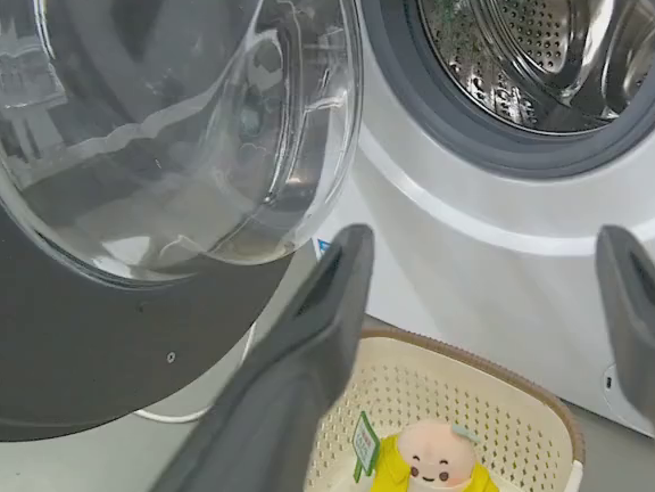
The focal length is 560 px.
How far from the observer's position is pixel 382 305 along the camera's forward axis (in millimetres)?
804

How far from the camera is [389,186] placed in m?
0.667

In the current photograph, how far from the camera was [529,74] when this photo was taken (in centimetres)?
85.6

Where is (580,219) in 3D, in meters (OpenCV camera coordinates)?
(0.248, -0.026, 0.515)

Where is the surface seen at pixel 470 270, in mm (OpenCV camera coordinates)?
(166, 29, 642)

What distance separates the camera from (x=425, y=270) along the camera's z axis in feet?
2.299

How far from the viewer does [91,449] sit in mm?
806

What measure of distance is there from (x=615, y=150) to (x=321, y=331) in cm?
45.4

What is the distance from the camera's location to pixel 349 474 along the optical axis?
0.667 meters

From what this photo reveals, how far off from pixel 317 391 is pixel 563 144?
49.1cm

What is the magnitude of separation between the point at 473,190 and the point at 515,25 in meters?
0.395

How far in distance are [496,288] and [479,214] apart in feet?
0.299

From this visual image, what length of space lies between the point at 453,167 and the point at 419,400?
270 millimetres

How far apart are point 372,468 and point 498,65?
631 mm

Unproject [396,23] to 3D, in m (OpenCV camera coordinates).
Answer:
(0.071, -0.237, 0.581)

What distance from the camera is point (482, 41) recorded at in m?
0.836

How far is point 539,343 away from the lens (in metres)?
0.626

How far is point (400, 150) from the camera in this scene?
25.47 inches
